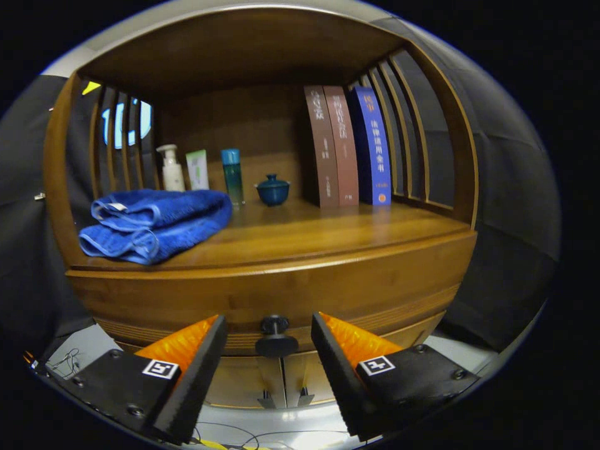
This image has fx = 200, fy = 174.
the square black-and-white marker at (160, 369) vs the point at (118, 178) nearer: the square black-and-white marker at (160, 369)
the point at (402, 254) distance from the square black-and-white marker at (160, 369): 0.202 meters
point-to-point distance the point at (192, 243)–the point at (118, 178): 0.251 meters
distance from camera to the point at (396, 323): 0.203 meters
real distance the point at (396, 323) to the point at (161, 245): 0.277 meters
far object the point at (192, 243) vs the point at (161, 245): the point at (192, 243)
